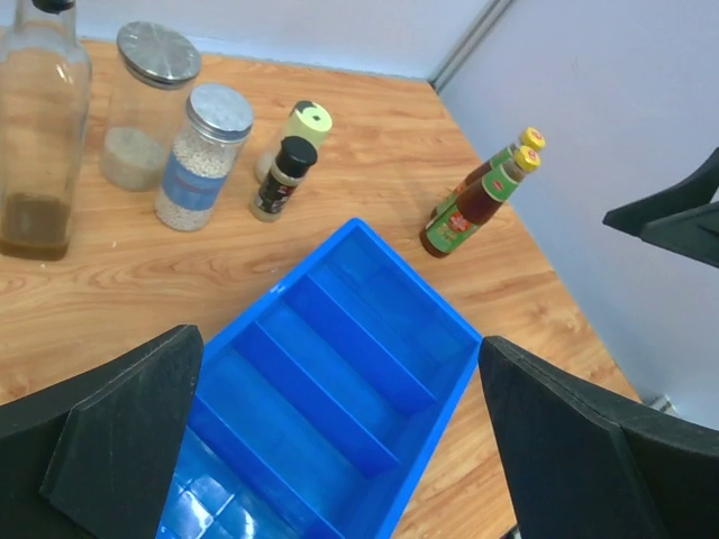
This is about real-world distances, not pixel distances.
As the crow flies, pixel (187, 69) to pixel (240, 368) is 27 cm.
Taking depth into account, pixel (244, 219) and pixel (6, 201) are 25 cm apart.
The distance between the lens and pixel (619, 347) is 86 cm.
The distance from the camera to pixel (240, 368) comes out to 45 cm.
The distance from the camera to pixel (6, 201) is 34 cm.
